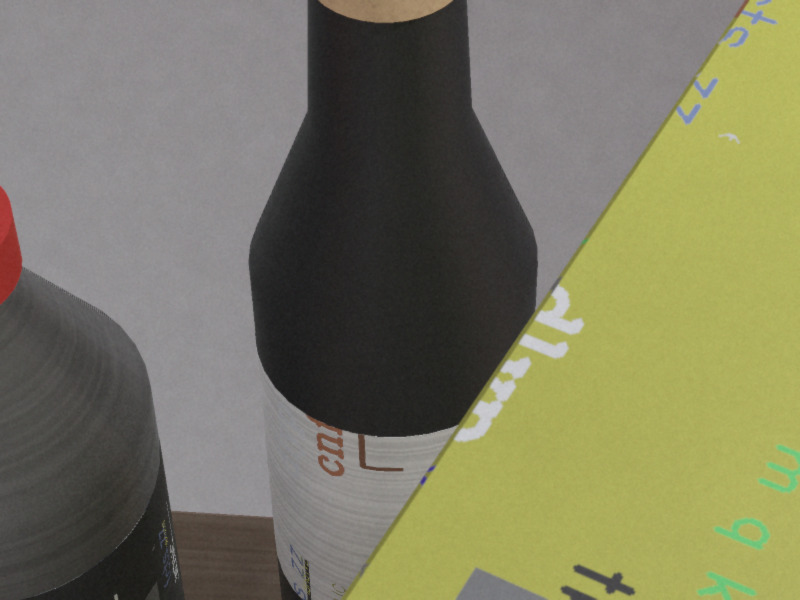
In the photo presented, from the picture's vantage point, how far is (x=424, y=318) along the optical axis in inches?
16.47

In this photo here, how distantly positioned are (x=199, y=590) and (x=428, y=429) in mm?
137

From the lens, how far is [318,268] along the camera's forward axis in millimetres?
417

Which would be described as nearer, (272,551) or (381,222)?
(381,222)

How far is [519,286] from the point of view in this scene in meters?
0.431

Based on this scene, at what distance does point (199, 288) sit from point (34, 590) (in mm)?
1282

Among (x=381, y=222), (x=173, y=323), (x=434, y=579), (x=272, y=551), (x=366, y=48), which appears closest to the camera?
(x=434, y=579)

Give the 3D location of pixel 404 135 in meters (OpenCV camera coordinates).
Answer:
(0.001, -0.031, 0.396)

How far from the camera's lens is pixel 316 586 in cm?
49.2

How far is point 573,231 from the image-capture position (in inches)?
68.29

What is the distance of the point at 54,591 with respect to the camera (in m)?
0.425

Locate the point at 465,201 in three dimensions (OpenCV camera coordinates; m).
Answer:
(0.013, -0.019, 0.412)

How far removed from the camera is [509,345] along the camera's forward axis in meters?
0.436

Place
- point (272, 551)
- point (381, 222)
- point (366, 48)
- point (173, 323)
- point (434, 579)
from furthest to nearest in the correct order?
1. point (173, 323)
2. point (272, 551)
3. point (381, 222)
4. point (366, 48)
5. point (434, 579)

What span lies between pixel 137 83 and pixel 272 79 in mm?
118

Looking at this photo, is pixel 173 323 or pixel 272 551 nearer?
pixel 272 551

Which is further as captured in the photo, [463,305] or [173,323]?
[173,323]

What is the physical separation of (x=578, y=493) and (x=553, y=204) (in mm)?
1546

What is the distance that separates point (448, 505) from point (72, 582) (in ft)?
0.738

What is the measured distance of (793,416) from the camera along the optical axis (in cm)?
22.2

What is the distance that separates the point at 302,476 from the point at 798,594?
0.861 ft

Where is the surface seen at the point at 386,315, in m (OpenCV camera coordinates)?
(-0.003, 0.003, 0.417)

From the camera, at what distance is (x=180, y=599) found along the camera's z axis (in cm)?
48.0
